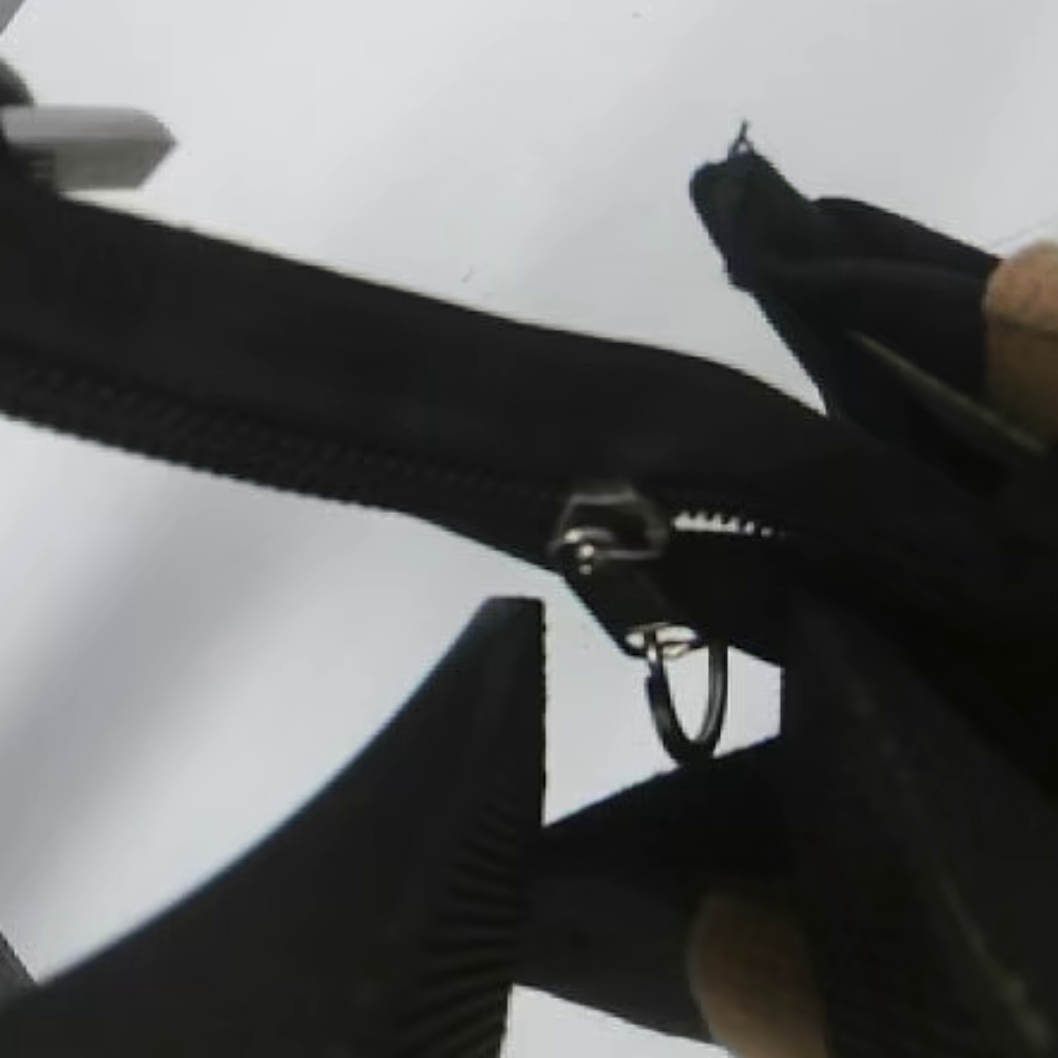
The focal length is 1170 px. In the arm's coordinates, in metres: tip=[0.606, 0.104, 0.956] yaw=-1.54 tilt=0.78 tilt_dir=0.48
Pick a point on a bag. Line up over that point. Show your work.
Bag: at (906, 877)
Where the gripper would land: (960, 723)
Error right in the picture ≈ 0.032 m, after correcting for the viewing angle (in raw pixels, the point is left of the landing spot)
Error up in the picture ≈ -0.014 m
Picture right, in the arm's axes = (cos(yaw), sin(yaw)) = (cos(-1.54), sin(-1.54)) = (0.031, -1.000)
Picture up, in the arm's axes = (-sin(yaw), cos(yaw)) = (1.000, 0.031)
Move = error right × picture right + error up × picture up = 0.032 × (0.031, -1.000) + (-0.014) × (1.000, 0.031) = (-0.013, -0.032) m
Target = tip + move = (0.606, 0.104) + (-0.013, -0.032) = (0.593, 0.072) m
Length of the move = √((-0.013)² + (-0.032)²) = 0.035 m
Lined up before moving (within 0.02 m)? 0.035 ≥ 0.02, so no
